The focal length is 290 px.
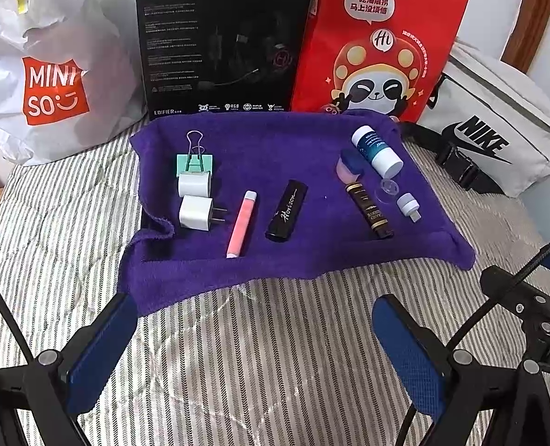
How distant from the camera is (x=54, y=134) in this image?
25.9cm

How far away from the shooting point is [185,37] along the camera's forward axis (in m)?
0.280

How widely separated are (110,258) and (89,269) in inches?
1.00

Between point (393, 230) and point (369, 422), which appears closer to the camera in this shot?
point (369, 422)

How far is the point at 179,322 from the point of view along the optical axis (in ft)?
0.753

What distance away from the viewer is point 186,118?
32.9 centimetres

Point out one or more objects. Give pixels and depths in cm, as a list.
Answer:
- chargers (193,212): 26.0 cm
- purple towel (283,152): 35.9 cm

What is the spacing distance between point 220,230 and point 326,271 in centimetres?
11.3

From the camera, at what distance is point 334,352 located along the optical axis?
234mm

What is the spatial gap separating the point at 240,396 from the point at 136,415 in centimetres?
9.0

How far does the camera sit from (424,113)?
427mm

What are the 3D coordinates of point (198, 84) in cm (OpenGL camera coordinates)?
(-10.1, 18.6, -34.0)

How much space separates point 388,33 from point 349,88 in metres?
0.102

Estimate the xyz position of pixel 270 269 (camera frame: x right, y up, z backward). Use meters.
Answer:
(-0.004, -0.040, -0.245)

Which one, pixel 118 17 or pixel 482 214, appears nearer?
pixel 118 17

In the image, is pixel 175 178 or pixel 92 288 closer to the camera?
pixel 92 288

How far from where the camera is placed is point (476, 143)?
0.387 m

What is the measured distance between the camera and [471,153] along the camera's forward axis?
402mm
